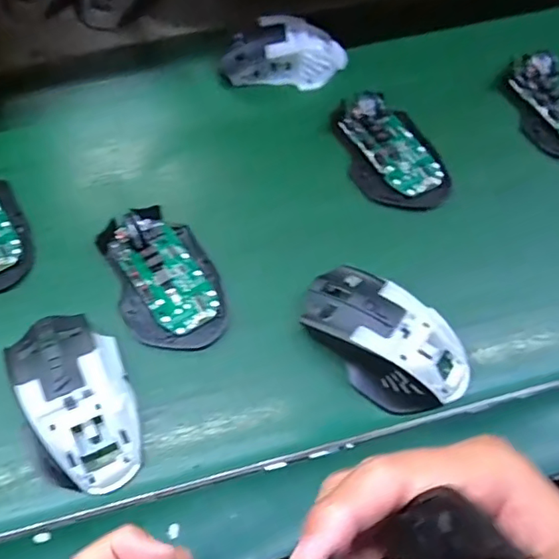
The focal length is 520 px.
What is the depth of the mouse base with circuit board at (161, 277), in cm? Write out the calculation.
Edge pixels: (139, 208), (189, 350)
Physical size: about 10.7 cm
Apparent size = sqrt((189 - 139)^2 + (350 - 208)^2) = 151 px
Distance = focal length * physical size / apparent size = 520 * 10.7 / 151 = 36.8 cm
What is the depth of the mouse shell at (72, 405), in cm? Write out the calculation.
Edge pixels: (47, 316), (107, 494)
Physical size: about 11.9 cm
Apparent size = sqrt((107 - 47)^2 + (494 - 316)^2) = 188 px
Distance = focal length * physical size / apparent size = 520 * 11.9 / 188 = 32.9 cm
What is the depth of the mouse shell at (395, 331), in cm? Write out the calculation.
Edge pixels: (329, 271), (442, 405)
Physical size: about 11.6 cm
Apparent size = sqrt((442 - 329)^2 + (405 - 271)^2) = 175 px
Distance = focal length * physical size / apparent size = 520 * 11.6 / 175 = 34.5 cm
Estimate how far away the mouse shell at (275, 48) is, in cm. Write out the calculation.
Edge pixels: (222, 55), (348, 63)
Physical size: about 11.2 cm
Apparent size = sqrt((348 - 222)^2 + (63 - 55)^2) = 126 px
Distance = focal length * physical size / apparent size = 520 * 11.2 / 126 = 46.2 cm
